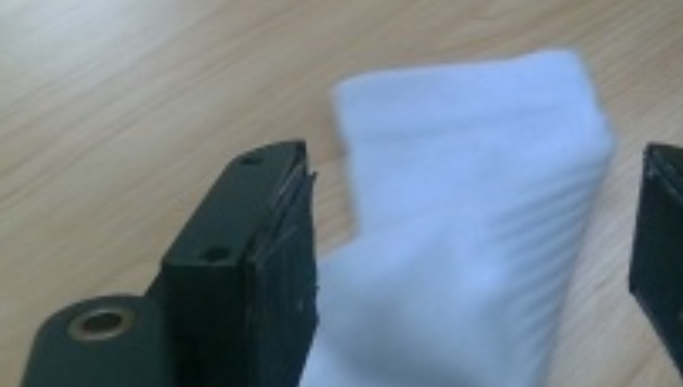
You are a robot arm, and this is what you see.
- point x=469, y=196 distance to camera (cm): 18.6
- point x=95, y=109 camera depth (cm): 21.4
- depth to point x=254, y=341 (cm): 7.8
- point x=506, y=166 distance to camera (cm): 18.9
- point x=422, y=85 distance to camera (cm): 20.9
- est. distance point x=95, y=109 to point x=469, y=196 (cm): 10.7
